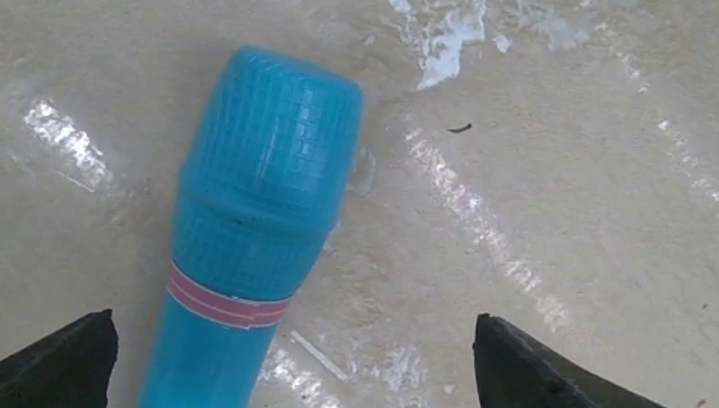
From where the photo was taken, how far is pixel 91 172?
19.9 centimetres

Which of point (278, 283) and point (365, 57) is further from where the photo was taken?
point (365, 57)

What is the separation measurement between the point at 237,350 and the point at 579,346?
0.121 m

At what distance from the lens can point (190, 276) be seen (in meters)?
0.170

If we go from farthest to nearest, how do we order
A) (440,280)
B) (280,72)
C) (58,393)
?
(440,280), (280,72), (58,393)

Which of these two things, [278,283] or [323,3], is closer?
[278,283]

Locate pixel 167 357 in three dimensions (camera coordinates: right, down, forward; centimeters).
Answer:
(-5.5, 4.3, 18.2)

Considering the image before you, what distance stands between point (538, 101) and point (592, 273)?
62mm

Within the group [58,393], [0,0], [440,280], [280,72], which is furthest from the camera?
[440,280]

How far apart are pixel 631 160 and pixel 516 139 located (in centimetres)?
3.9

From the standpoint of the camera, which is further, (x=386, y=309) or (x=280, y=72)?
(x=386, y=309)

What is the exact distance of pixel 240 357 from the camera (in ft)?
0.603

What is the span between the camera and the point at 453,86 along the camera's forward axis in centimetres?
20.3

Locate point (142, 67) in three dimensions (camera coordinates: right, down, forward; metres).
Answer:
(-0.065, -0.040, 0.193)

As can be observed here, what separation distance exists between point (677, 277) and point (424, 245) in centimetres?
8.8

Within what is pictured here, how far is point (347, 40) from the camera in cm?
19.6

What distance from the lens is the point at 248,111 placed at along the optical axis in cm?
15.7

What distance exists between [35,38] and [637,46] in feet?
0.594

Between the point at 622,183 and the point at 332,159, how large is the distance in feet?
0.342

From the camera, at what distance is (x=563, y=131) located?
8.25 inches

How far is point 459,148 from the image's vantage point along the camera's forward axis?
0.208 metres

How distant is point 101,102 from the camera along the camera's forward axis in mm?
194

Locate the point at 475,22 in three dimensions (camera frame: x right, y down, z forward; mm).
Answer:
(34, -54, 199)
